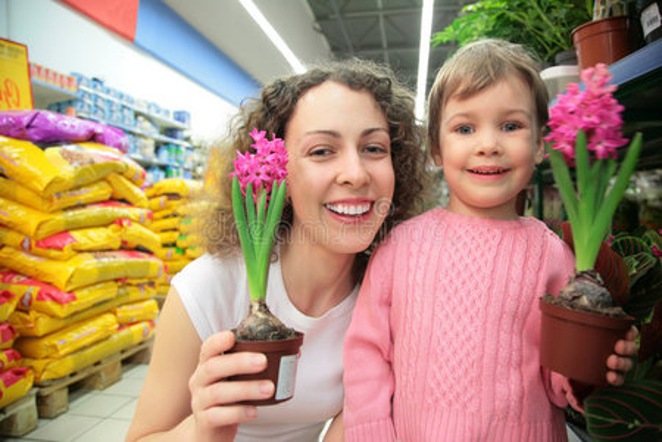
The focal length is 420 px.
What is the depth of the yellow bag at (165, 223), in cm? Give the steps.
Endpoints: (150, 226), (180, 222)
Actual size ≈ 34.1 cm
Size in the image = √((180 − 150)² + (226 − 222)²) = 30 px
Depth = focal length × actual size / size in the image = 420 × 34.1 / 30 = 477.4 cm
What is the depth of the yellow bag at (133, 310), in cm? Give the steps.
Endpoints: (116, 317), (159, 307)
Actual size ≈ 32.5 cm
Size in the image = √((159 − 116)² + (317 − 307)²) = 44 px
Depth = focal length × actual size / size in the image = 420 × 32.5 / 44 = 310.2 cm
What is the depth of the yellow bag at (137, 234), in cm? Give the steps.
Endpoints: (113, 223), (162, 247)
Actual size ≈ 40.0 cm
Size in the image = √((162 − 113)² + (247 − 223)²) = 55 px
Depth = focal length × actual size / size in the image = 420 × 40.0 / 55 = 305.5 cm
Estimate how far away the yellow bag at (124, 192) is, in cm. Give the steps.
Endpoints: (106, 177), (147, 206)
Actual size ≈ 37.0 cm
Size in the image = √((147 − 106)² + (206 − 177)²) = 50 px
Depth = focal length × actual size / size in the image = 420 × 37.0 / 50 = 310.8 cm
